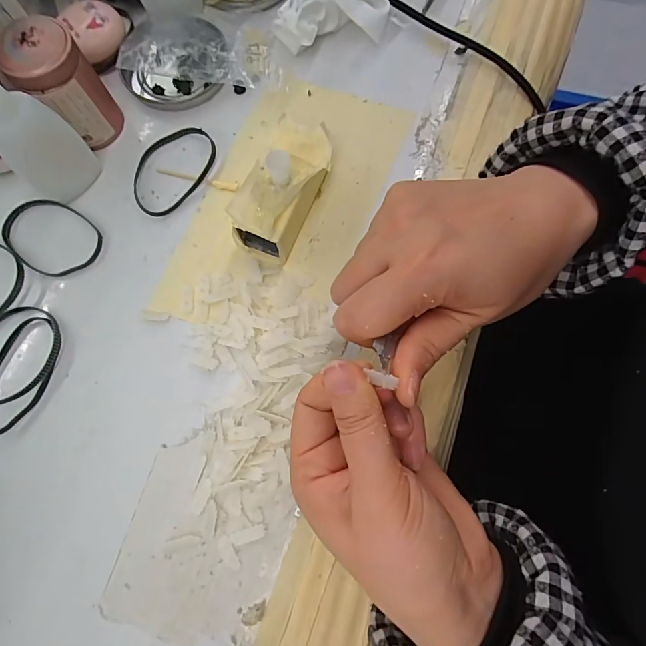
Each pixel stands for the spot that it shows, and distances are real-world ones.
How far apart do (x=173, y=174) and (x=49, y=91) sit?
0.080 metres

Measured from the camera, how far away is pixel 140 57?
11.35 inches

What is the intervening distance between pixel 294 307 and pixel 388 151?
0.132m

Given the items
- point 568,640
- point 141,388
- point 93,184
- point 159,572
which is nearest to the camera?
point 568,640

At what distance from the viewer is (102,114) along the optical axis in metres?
0.277

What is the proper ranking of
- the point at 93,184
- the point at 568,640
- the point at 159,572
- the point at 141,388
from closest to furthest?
the point at 568,640, the point at 159,572, the point at 141,388, the point at 93,184

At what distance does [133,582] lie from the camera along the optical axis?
223mm

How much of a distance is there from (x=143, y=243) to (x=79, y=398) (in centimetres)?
10.5

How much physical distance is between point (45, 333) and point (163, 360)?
0.076 metres

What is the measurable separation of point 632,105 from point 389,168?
148 millimetres

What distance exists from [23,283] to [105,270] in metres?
0.051

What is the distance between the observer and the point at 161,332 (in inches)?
10.20

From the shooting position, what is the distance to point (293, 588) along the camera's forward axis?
0.709ft

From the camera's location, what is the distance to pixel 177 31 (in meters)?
0.313

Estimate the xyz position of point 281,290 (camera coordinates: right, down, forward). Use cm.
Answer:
(-2.6, -2.1, 26.1)

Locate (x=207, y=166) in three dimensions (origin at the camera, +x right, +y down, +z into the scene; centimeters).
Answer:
(-7.9, -10.7, 28.2)

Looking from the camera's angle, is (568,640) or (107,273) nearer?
(568,640)

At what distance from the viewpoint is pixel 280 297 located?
0.260 metres

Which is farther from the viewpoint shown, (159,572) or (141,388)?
(141,388)

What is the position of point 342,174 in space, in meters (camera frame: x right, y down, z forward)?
(0.014, -0.103, 0.285)

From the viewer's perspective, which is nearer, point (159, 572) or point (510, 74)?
point (159, 572)

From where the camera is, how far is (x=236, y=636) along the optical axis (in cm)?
21.6

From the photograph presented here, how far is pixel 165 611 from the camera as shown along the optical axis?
22.0 cm
